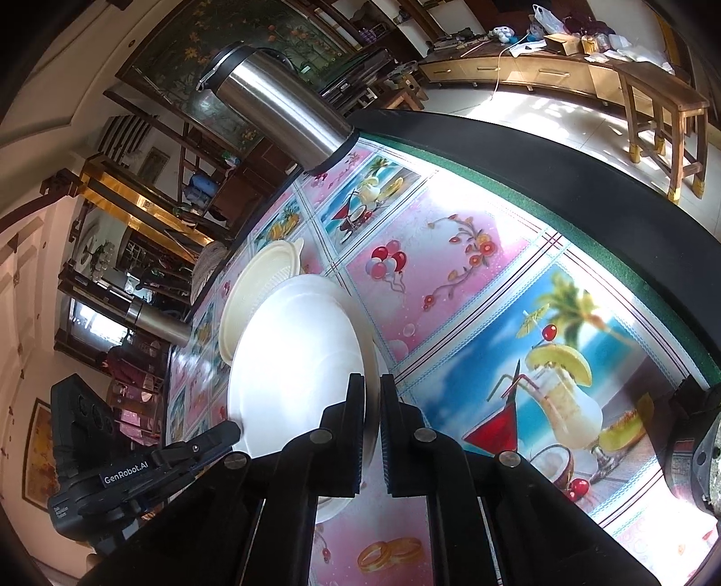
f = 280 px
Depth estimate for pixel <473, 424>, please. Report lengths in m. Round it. 0.14 metres
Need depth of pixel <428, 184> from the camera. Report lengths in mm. 254 millimetres
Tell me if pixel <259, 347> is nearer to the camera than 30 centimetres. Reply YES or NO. YES
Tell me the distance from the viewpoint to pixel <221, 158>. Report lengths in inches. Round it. 99 inches
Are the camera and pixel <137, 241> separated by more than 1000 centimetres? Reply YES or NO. NO
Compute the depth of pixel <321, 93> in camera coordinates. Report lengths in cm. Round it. 139 centimetres
